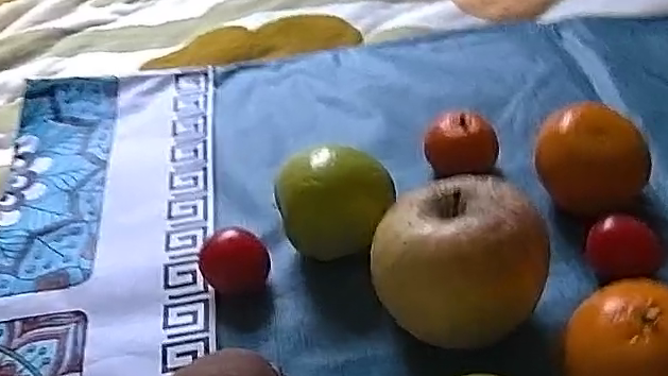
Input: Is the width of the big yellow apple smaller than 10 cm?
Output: yes
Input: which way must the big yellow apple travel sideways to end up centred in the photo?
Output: left
